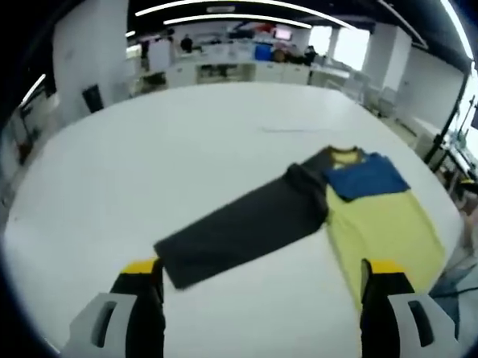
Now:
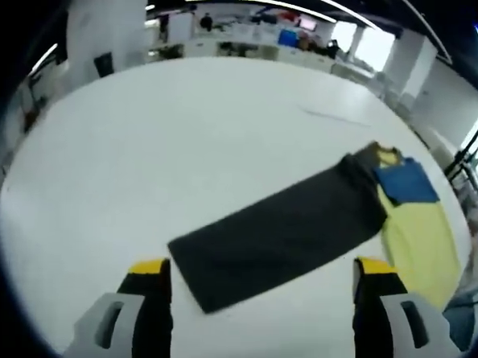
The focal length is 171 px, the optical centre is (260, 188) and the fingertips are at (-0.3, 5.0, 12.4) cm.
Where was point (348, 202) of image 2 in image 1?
[294, 205]
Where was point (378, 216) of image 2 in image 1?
[319, 214]
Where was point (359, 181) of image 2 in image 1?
[304, 186]
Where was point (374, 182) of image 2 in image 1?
[322, 184]
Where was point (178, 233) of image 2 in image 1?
[161, 238]
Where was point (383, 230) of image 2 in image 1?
[328, 225]
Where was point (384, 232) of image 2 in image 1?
[329, 227]
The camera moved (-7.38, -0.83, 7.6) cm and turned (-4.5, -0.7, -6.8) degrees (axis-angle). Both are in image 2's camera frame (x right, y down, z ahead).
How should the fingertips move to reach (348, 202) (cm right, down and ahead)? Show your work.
In image 1: (294, 205)
Lens distortion: too large to triangulate
Depth ≈ 23.6 cm
Right of the camera ≈ 13.5 cm
Down from the camera ≈ 2.1 cm
From the fingertips = (right, down, depth) − fingertips = (13.5, 2.1, 23.6) − (-0.3, 5.0, 12.4) = (13.8, -2.9, 11.2) cm
Is that point where the fingertips would close? no
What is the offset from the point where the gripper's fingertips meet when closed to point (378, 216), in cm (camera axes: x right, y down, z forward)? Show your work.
In image 1: (319, 214)
Lens distortion: too large to triangulate
Depth ≈ 21.6 cm
Right of the camera ≈ 18.3 cm
Down from the camera ≈ 4.3 cm
From the fingertips = (right, down, depth) − fingertips = (18.3, 4.3, 21.6) − (-0.3, 5.0, 12.4) = (18.6, -0.7, 9.2) cm
Is that point where the fingertips would close? no
